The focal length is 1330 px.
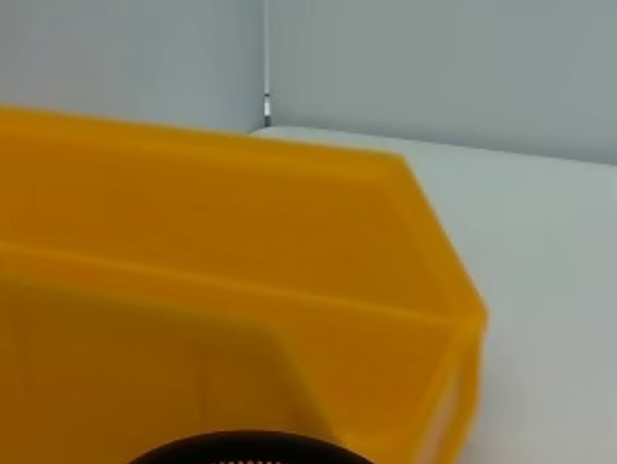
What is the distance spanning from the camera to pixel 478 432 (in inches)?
21.86

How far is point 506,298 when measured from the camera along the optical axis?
659 mm

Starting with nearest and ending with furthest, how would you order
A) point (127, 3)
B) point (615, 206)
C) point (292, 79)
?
point (127, 3) < point (615, 206) < point (292, 79)

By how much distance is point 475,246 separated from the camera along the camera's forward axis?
2.334 feet

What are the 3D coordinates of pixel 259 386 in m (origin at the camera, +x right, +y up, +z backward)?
(-0.014, -0.045, -0.393)

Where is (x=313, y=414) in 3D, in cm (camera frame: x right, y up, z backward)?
(0.1, -5.2, -38.9)

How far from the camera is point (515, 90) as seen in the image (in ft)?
2.696

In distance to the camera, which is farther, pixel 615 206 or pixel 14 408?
pixel 615 206

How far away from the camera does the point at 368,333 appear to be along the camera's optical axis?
1.702 ft

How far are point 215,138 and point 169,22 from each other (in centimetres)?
22.0

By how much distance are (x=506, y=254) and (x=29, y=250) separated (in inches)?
10.27

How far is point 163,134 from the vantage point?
1.721 ft

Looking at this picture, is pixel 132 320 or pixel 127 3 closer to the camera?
pixel 132 320

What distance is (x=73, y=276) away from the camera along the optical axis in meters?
0.556

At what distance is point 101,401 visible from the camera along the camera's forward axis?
419mm

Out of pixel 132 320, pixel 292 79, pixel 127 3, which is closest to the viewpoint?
pixel 132 320

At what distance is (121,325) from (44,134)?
16.1cm

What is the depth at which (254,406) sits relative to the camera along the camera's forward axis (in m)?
0.397

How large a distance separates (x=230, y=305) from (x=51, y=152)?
9.6cm

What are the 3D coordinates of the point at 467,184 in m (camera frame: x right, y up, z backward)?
(0.091, 0.028, -0.784)

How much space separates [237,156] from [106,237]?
7.1cm

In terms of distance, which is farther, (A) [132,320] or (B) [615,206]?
(B) [615,206]

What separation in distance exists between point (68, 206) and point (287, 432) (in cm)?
18.7
